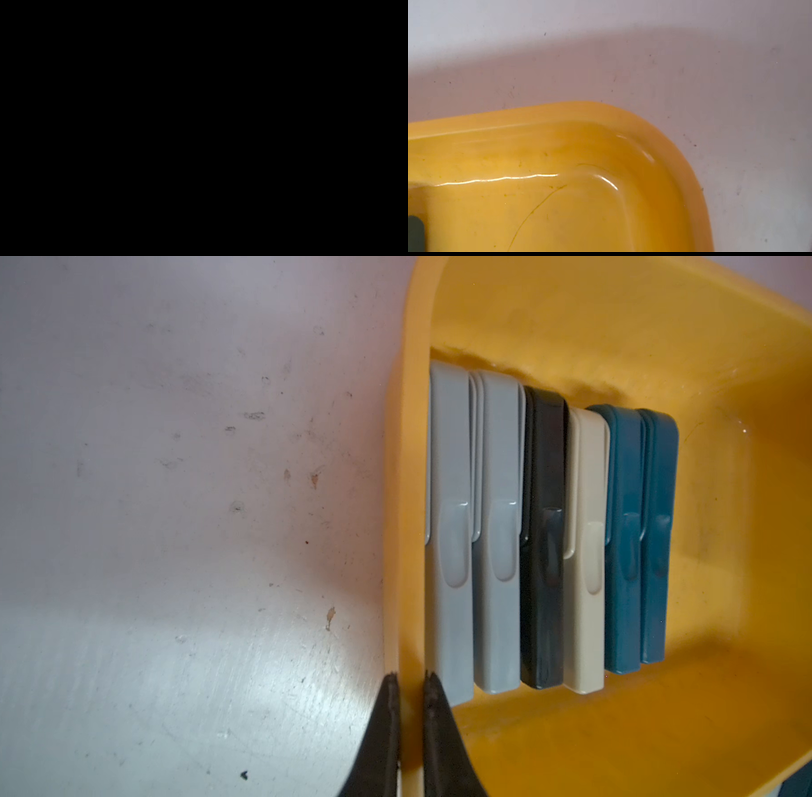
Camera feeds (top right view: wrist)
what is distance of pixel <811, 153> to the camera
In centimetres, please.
19.2 centimetres

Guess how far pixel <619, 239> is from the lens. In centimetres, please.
18.1 centimetres

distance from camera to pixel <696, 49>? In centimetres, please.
20.2 centimetres

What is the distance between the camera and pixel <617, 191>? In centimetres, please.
18.5 centimetres

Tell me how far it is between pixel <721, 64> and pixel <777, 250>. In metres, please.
0.102 metres

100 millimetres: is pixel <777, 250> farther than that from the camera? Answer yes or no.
yes

